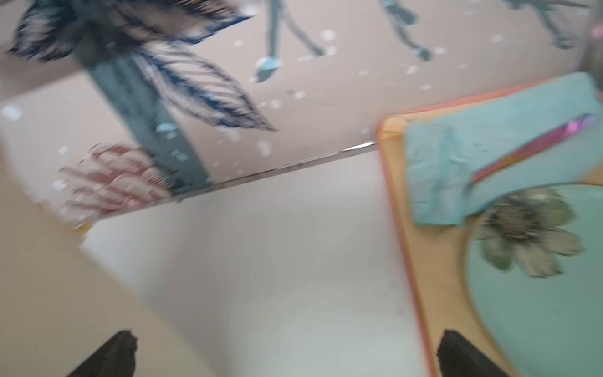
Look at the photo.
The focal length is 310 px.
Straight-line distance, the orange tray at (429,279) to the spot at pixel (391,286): four centimetres.
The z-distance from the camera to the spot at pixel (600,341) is twenty-five centimetres.
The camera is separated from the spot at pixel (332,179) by forty-five centimetres.
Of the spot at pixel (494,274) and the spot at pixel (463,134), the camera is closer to the spot at pixel (494,274).
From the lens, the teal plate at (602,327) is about twenty-five centimetres away.
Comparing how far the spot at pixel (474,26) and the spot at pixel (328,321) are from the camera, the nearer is the spot at pixel (328,321).
